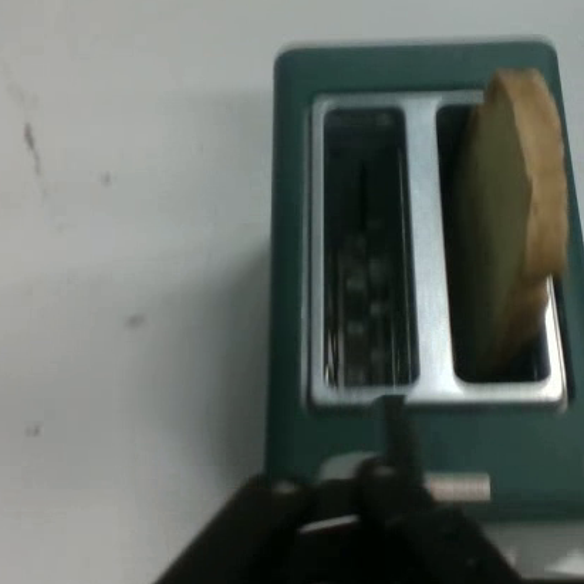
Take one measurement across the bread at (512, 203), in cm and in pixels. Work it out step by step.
Actual size ≈ 11.7 cm
Endpoints: (500, 370), (522, 70)
Apparent size = √((522 − 500)² + (370 − 70)²) = 301 px
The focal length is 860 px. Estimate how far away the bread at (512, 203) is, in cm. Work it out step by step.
Depth = focal length × actual size / apparent size = 860 × 11.7 / 301 = 33.4 cm
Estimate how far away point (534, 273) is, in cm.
29.7
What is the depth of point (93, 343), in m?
0.508
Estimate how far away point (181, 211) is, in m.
0.548
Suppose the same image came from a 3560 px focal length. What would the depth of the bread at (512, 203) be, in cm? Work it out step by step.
Depth = focal length × actual size / apparent size = 3560 × 11.7 / 301 = 138.4 cm
